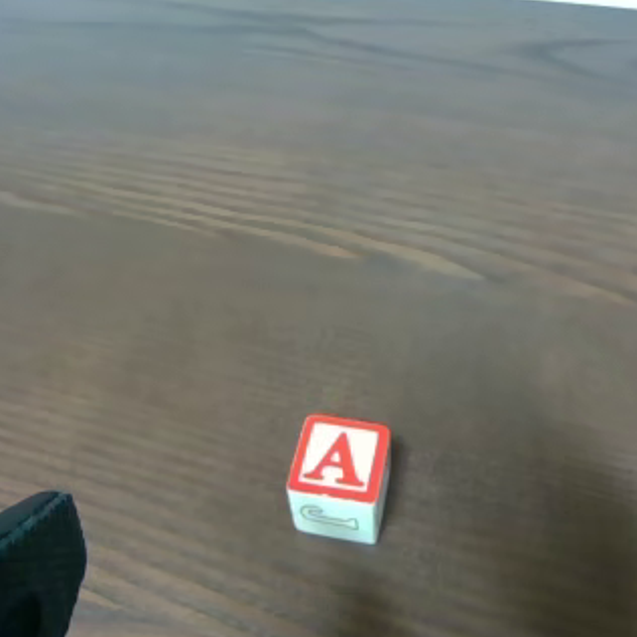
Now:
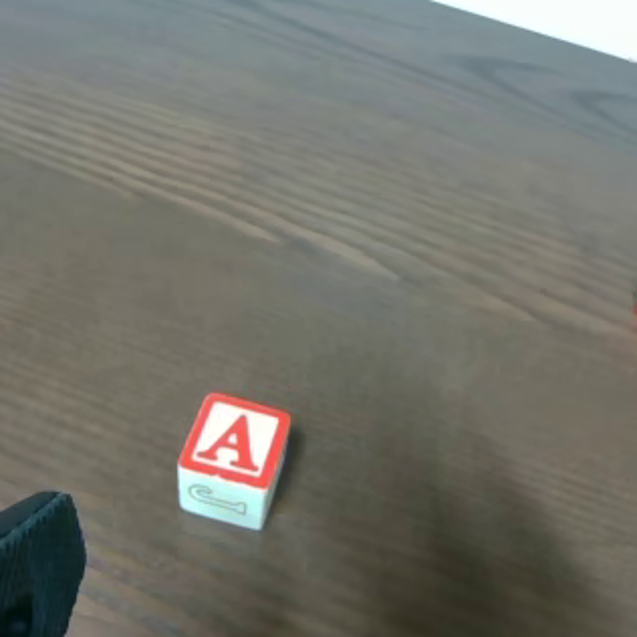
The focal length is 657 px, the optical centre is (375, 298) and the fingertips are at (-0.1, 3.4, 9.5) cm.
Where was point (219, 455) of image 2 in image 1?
[325, 475]
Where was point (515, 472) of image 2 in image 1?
[628, 461]
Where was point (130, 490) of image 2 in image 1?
[246, 516]
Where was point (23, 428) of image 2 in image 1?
[144, 467]
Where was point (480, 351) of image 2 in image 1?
[576, 341]
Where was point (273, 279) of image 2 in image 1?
[358, 296]
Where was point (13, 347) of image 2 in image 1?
[126, 393]
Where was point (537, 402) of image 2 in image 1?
out of view
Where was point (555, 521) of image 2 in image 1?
out of view
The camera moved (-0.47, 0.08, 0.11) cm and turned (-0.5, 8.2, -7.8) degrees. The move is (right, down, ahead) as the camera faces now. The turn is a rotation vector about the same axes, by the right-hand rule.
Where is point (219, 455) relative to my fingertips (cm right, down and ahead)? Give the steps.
Same point in image 1: (325, 475)
Lens distortion: small
Without the rotation = (325, 475) rotated by (0.5, -8.2, 7.8) degrees = (205, 458)
Disparity in x = 205 - 219 = -14 px
Pixels from centre = 205 - 375 = -170 px
Depth = (focal length * move right - pixels from centre * move ahead) / disparity = (657 * (-0.47) - (-170) * 0.11) / (-14) = (-308.79 - (-18.7)) / (-14) = -290.09 / (-14) = 20.7 cm
Right of the camera = (x - centre x) * depth / focal length = (219 - 375) * 20.7 / 657 = -4.9 cm
Down from the camera = (y - centre y) * depth / focal length = (455 - 298) * 20.7 / 657 = 4.9 cm
From the fingertips = (right, down, depth) - fingertips = (-4.9, 4.9, 20.7) - (-0.1, 3.4, 9.5) = (-4.8, 1.5, 11.2) cm
If I closed now, would that point be between the fingertips? no
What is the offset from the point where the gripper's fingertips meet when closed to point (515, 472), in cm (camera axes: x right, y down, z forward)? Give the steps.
Same point in image 1: (628, 461)
Lens distortion: small, but the point shifts too little to triangulate reliably
Depth: about 26.2 cm
Right of the camera = (x - centre x) * depth / focal length = (515 - 375) * 26.2 / 657 = 5.6 cm
Down from the camera = (y - centre y) * depth / focal length = (472 - 298) * 26.2 / 657 = 6.9 cm
From the fingertips = (right, down, depth) - fingertips = (5.6, 6.9, 26.2) - (-0.1, 3.4, 9.5) = (5.7, 3.5, 16.7) cm
If I closed now, would that point be between the fingertips? no
